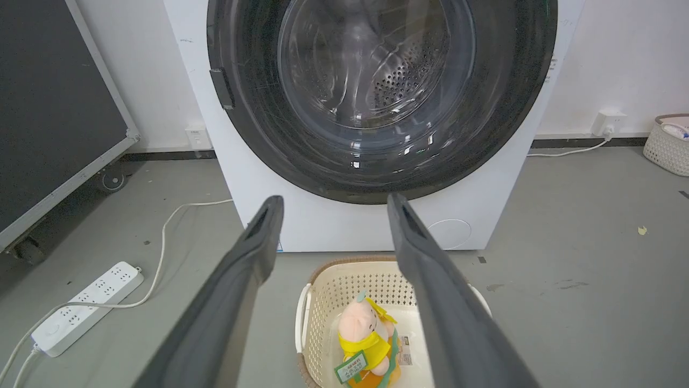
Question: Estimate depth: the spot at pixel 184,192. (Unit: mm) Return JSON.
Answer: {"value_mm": 999}

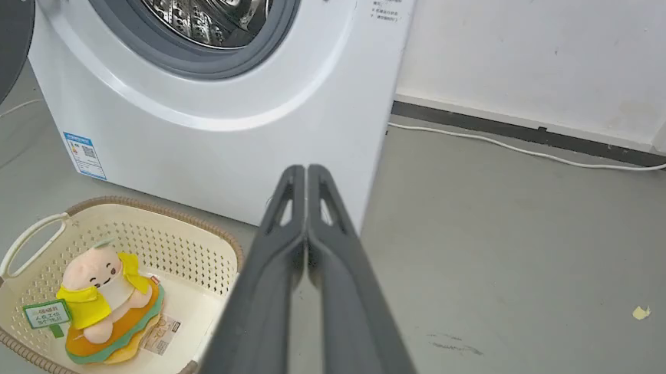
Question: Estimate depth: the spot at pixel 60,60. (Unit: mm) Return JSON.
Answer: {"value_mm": 555}

